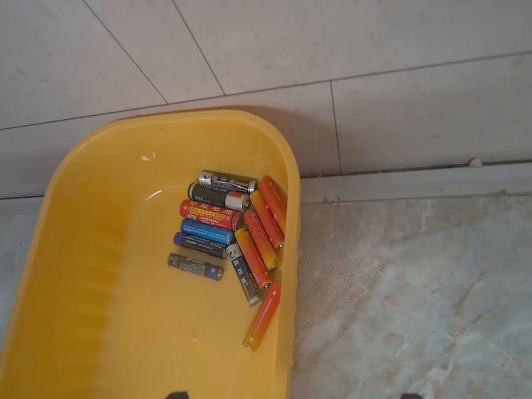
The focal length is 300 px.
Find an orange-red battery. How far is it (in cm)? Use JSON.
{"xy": [215, 216], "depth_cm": 22.5}
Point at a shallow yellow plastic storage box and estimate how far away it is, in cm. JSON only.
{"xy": [124, 329], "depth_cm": 23.2}
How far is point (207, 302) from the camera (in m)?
0.221
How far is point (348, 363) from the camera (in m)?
0.188
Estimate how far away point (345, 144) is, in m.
0.201
